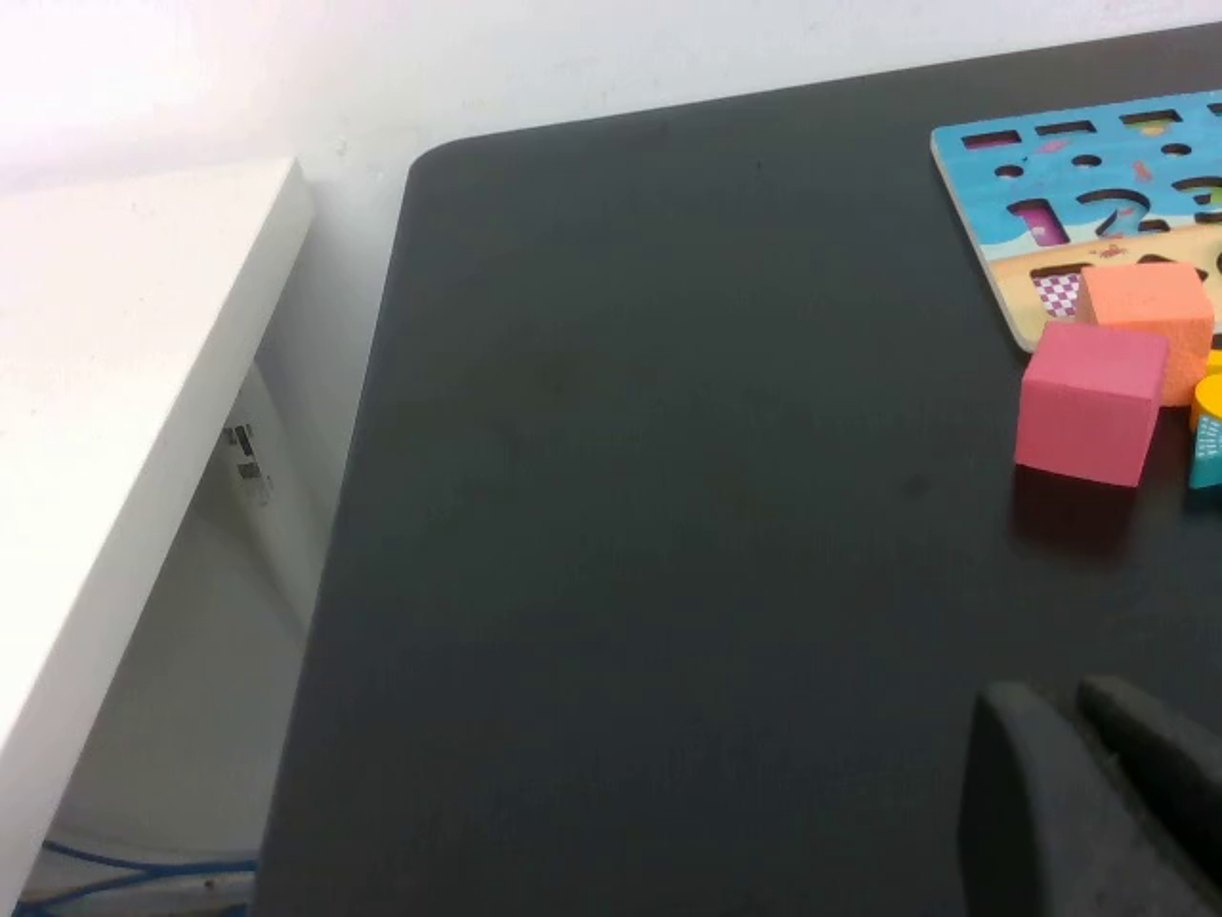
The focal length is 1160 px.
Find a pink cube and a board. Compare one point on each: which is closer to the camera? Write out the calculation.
Pink cube: pixel (1096, 430), depth ≈ 32.5 cm
Board: pixel (1058, 191), depth ≈ 44.6 cm
Compare the depths: 32.5 < 44.6
Closer: pink cube
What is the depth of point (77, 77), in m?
0.563
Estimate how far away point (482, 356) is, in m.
0.426
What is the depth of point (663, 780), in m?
0.278
